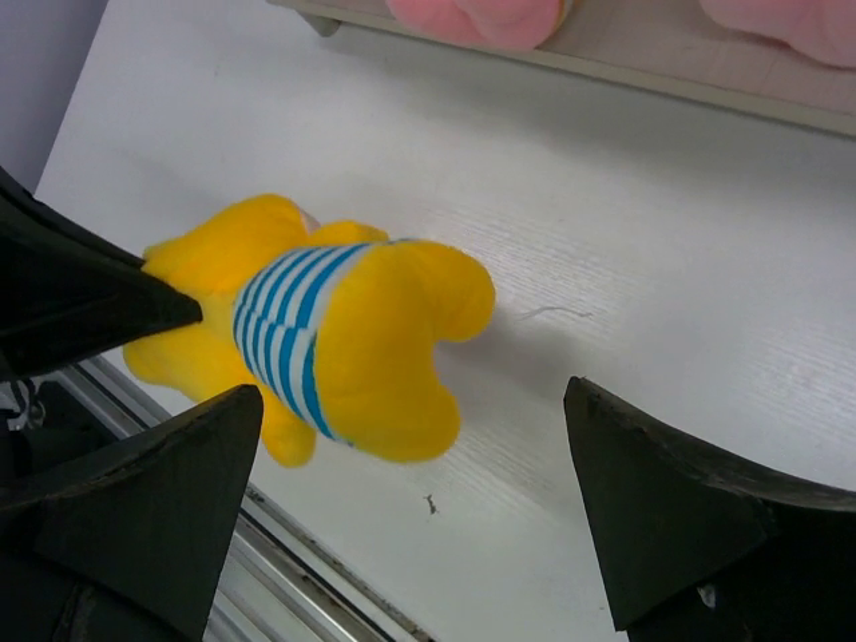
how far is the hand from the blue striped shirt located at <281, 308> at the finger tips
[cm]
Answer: Around 6.6 cm.
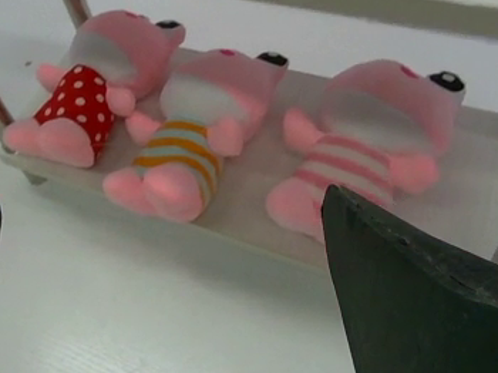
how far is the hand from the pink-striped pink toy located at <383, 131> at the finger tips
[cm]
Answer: Around 32.1 cm.
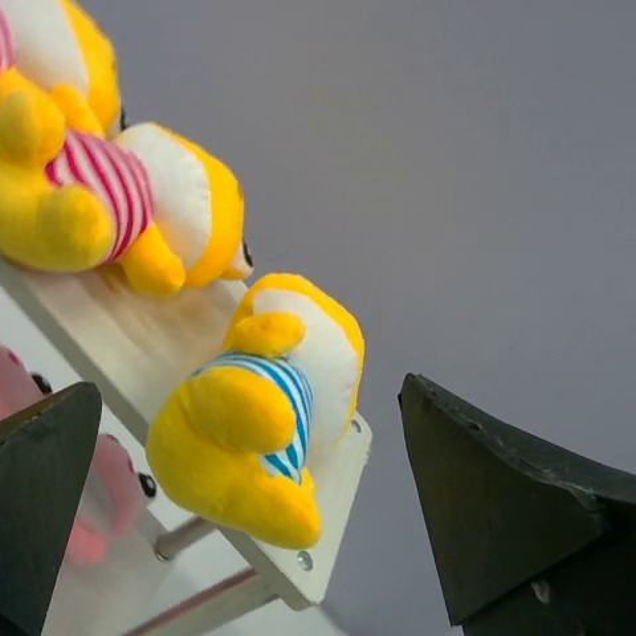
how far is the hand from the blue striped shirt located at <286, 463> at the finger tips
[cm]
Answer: Around 11.0 cm.
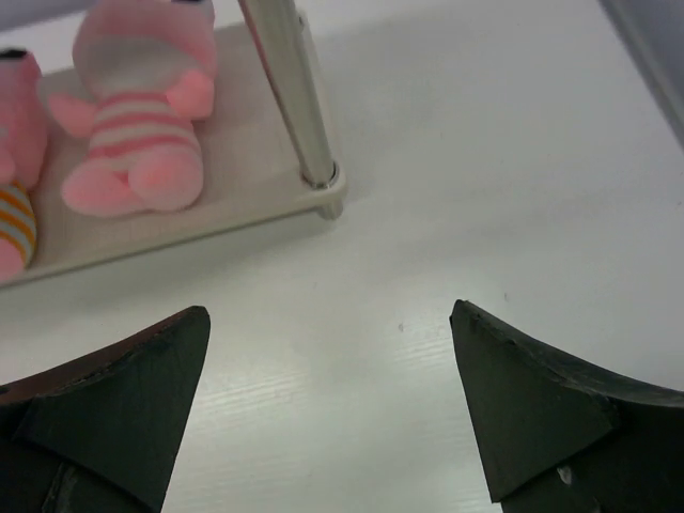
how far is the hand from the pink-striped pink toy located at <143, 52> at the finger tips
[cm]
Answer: Around 24.8 cm.
